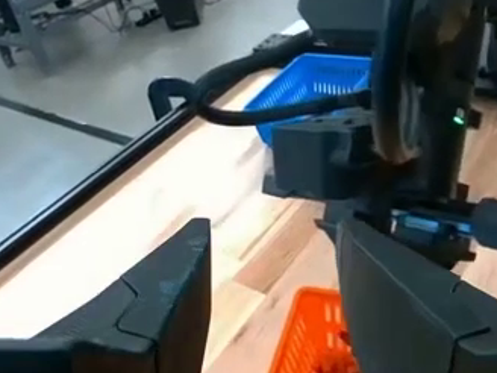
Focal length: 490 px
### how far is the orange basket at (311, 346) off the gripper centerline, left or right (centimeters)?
Seen from the wrist camera, the orange basket at (311, 346) is offset from the fingertips by 4.4 cm right.

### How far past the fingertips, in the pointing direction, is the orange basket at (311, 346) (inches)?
The forward offset of the orange basket at (311, 346) from the gripper's fingertips along the gripper's axis is 7.4 in.

